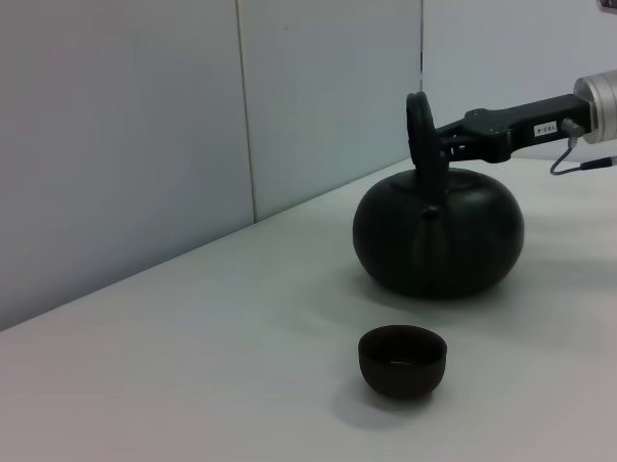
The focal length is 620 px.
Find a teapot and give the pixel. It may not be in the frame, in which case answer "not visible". (439, 236)
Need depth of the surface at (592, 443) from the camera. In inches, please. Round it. Approx. 13 inches
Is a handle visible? Yes
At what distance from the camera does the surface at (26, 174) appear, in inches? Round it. Approx. 19 inches
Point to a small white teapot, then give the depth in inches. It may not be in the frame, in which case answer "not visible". not visible
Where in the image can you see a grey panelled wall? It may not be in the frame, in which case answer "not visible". (128, 134)
